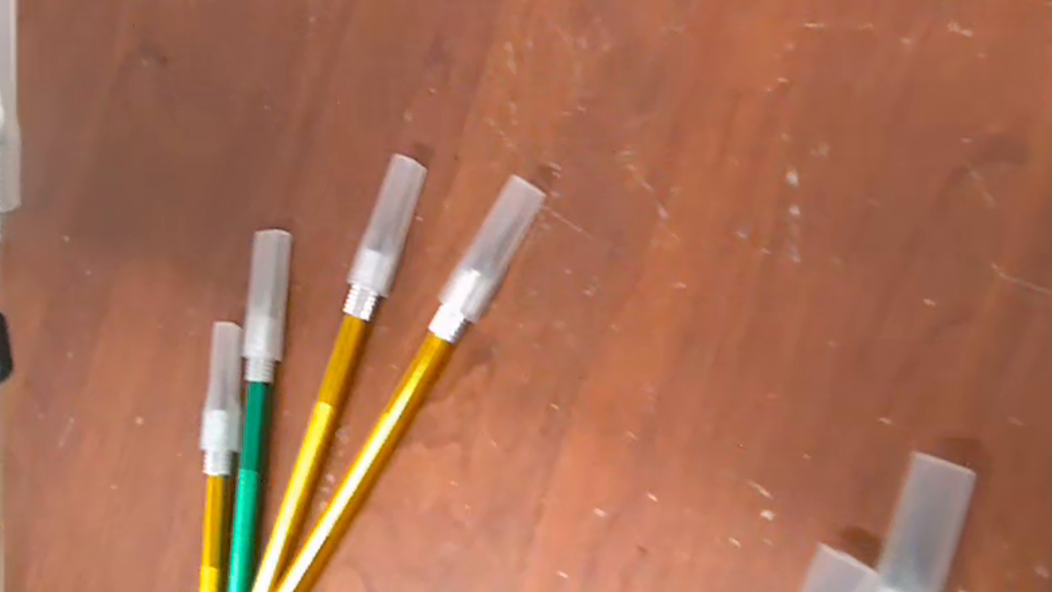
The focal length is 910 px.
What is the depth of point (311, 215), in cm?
30.0
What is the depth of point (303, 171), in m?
0.306
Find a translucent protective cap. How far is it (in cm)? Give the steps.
Pixel: (475, 280)
Edge pixels: (442, 338), (532, 185)
Span in pixels = √((532 - 442)² + (338 - 185)²) = 178 px
Physical span ≈ 4.7 cm
Distance from the camera = focal length · physical span / span in pixels = 910 · 4.7 / 178 = 24.0 cm
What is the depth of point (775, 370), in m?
0.217
